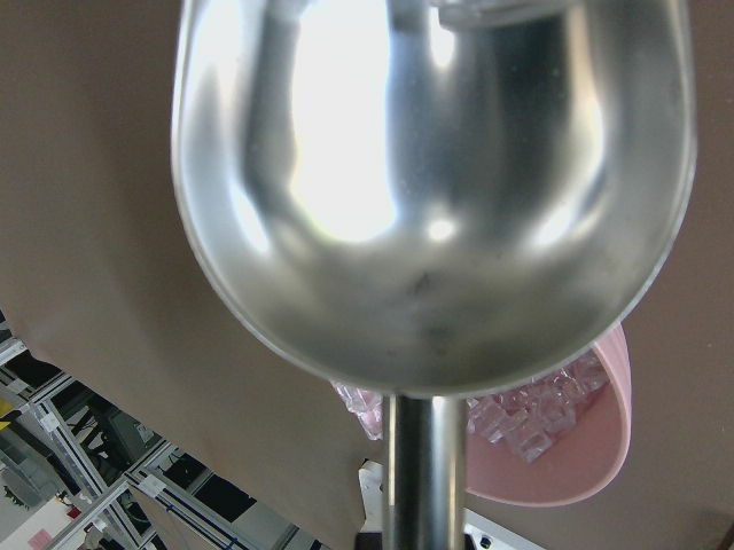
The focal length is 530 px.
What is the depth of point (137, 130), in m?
0.51
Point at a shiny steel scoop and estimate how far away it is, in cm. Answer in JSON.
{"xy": [431, 191], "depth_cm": 15.1}
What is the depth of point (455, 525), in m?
0.10
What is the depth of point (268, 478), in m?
0.84
